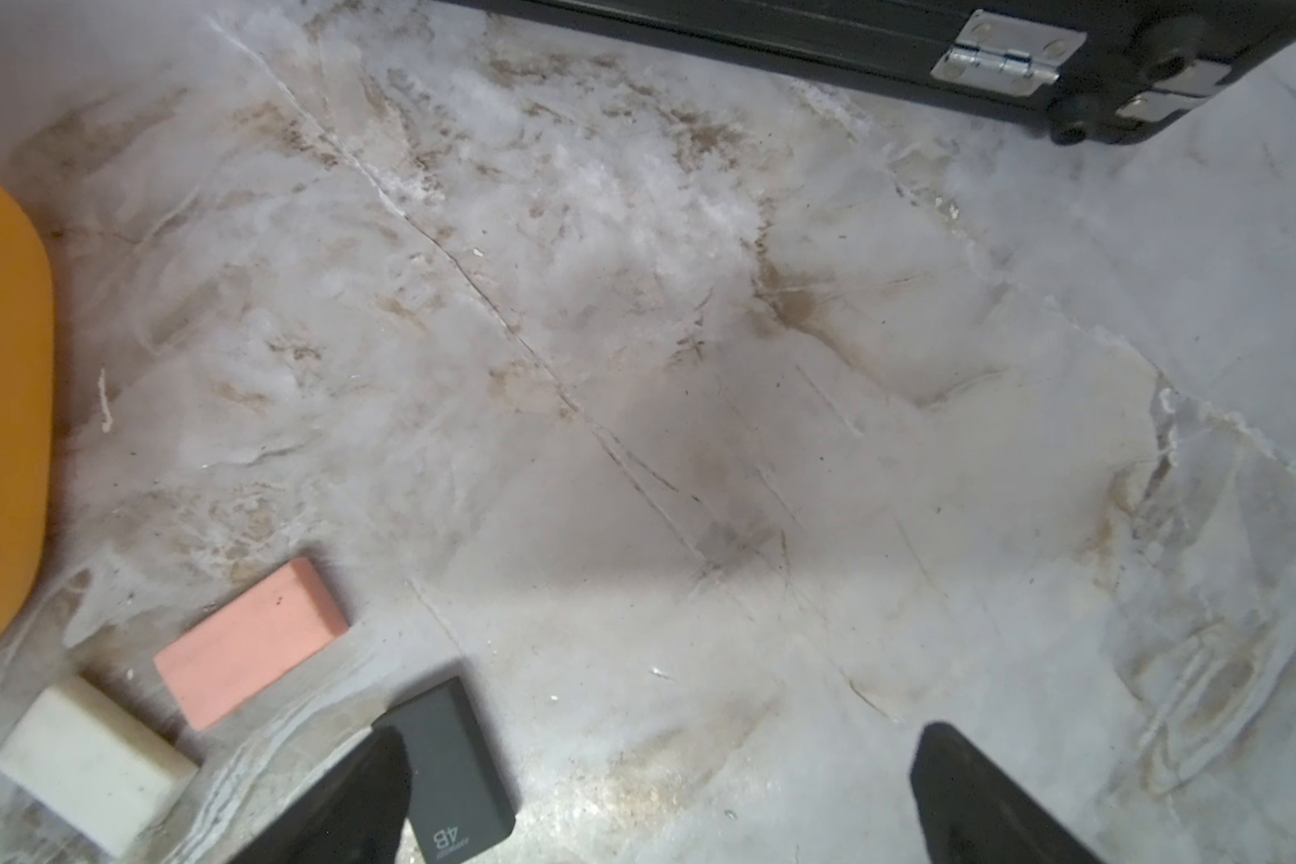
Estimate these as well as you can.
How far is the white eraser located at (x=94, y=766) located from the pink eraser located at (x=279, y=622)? Approximately 5.9 centimeters.
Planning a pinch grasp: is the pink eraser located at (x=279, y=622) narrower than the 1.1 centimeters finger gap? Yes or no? No.
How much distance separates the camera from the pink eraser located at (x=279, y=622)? Approximately 15.8 centimeters.
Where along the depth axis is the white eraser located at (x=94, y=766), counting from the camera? Approximately 15.2 centimeters.
